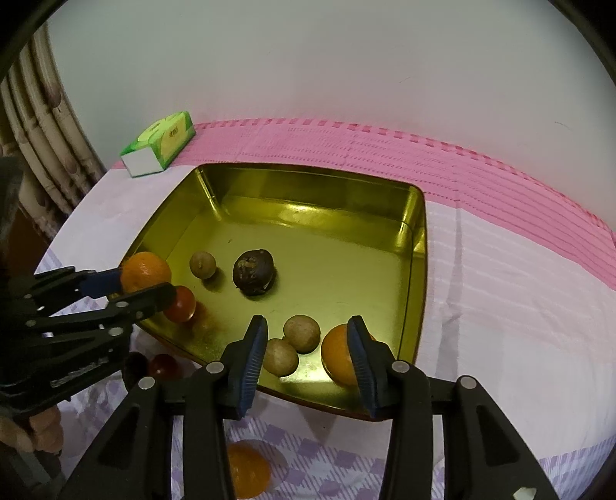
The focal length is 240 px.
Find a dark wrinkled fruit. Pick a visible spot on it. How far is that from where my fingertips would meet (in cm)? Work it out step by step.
Where the fingertips would meet: pixel (307, 326), depth ≈ 12.9 cm
Dark wrinkled fruit: pixel (253, 269), depth ≈ 18.0 cm
Ahead = object depth − fingertip depth = 18.0 − 12.9 = 5.1 cm
Right of the fingertips ≈ -4.2 cm
Down from the fingertips ≈ -3.0 cm
Straight-line distance = √(ahead² + right² + down²) = √(5.1² + (-4.2)² + (-3.0)²) = 7.3 cm
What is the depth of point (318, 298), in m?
0.185
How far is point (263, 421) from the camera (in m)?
0.136
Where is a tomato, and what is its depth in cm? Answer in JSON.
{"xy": [183, 309], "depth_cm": 16.7}
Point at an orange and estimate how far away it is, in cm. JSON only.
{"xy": [144, 269], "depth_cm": 13.8}
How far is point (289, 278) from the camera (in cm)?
19.8
